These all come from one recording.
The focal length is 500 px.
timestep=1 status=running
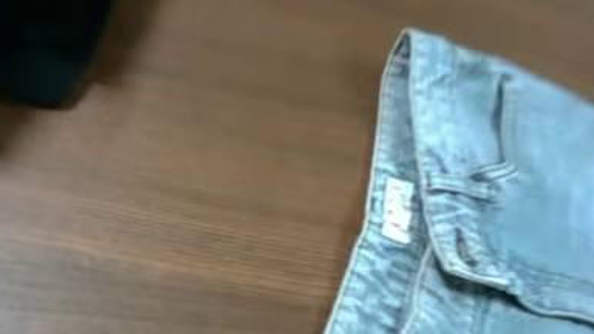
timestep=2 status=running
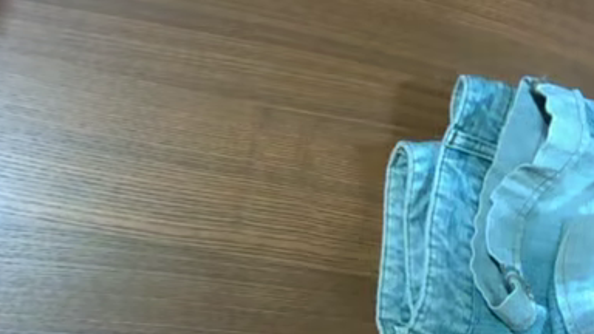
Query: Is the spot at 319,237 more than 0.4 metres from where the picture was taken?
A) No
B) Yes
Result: A)
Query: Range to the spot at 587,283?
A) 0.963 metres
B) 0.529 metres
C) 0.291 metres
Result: C)
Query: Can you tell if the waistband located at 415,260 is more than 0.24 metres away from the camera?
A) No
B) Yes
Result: B)
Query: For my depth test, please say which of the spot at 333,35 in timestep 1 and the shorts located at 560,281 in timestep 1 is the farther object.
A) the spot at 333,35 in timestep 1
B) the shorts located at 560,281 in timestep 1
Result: A)
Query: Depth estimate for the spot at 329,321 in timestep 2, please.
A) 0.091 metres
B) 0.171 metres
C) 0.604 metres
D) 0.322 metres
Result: D)
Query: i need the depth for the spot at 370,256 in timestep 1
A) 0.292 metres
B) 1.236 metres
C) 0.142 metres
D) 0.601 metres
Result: A)
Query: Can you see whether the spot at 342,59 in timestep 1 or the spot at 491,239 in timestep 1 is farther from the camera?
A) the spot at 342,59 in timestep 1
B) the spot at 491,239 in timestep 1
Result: A)
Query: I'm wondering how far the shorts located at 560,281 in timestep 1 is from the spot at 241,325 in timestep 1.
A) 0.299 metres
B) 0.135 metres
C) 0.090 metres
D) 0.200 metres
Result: D)
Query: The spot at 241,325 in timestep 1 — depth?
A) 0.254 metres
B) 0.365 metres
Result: A)
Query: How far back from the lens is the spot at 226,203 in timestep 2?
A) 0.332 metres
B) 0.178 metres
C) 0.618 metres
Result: A)
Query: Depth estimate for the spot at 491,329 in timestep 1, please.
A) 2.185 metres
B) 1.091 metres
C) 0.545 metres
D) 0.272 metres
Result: D)
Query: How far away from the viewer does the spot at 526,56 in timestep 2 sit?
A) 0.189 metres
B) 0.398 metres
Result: B)
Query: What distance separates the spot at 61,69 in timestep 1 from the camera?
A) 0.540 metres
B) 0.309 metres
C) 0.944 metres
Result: B)
